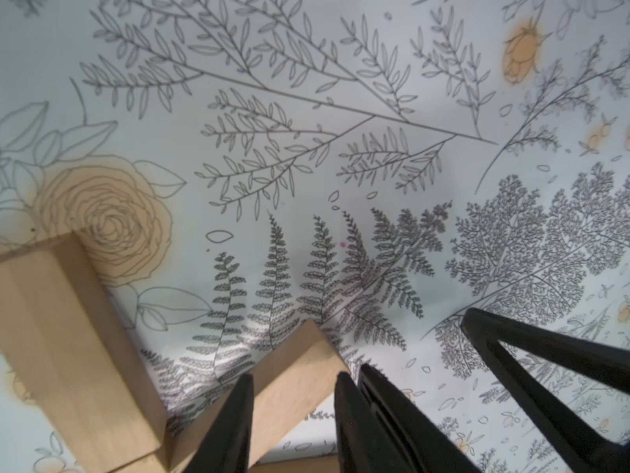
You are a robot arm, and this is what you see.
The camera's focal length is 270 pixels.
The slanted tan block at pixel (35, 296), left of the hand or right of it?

Left

